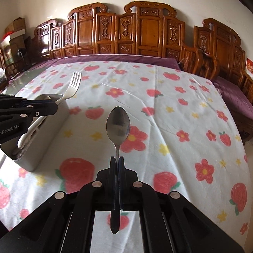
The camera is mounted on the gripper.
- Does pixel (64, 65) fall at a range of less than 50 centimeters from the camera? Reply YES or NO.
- NO
